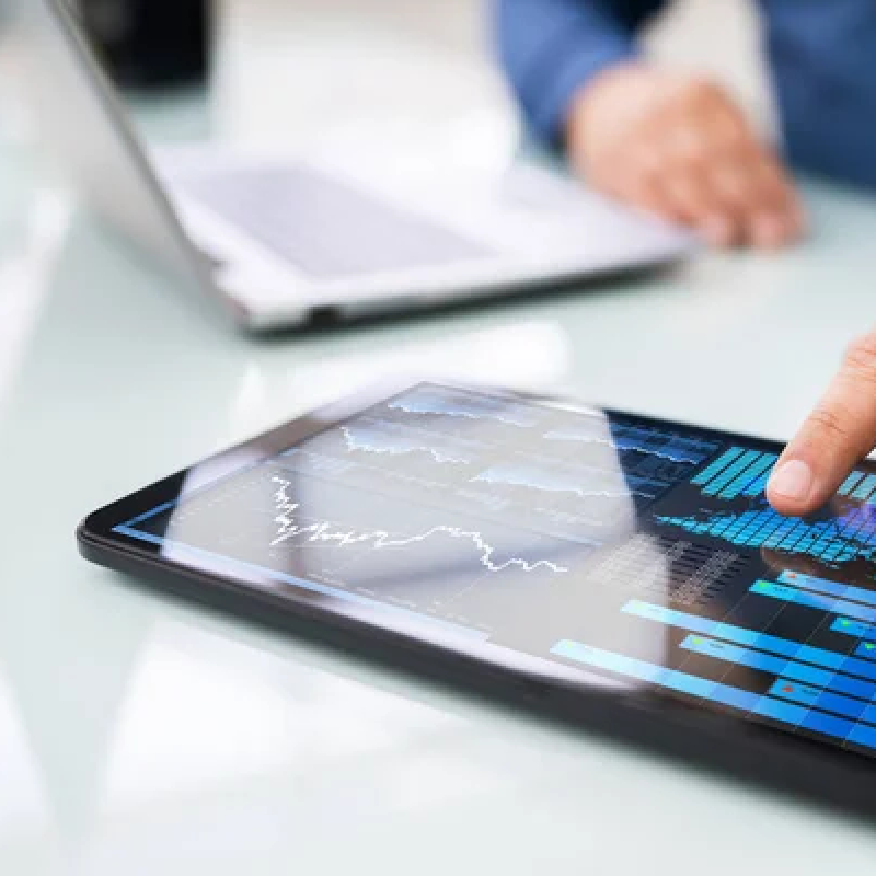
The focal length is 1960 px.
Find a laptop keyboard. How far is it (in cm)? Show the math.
Pixel: (327, 222)
Edge pixels: (178, 185), (493, 255)
Size in pixels = √((493 − 178)² + (255 − 185)²) = 323 px
True size ≈ 12.6 cm
Depth = focal length × true size / size in pixels = 1960 × 12.6 / 323 = 76.5 cm
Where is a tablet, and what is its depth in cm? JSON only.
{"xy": [675, 592], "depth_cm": 46.0}
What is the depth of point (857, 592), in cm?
46.3
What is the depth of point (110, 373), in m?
0.642
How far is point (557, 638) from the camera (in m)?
0.443
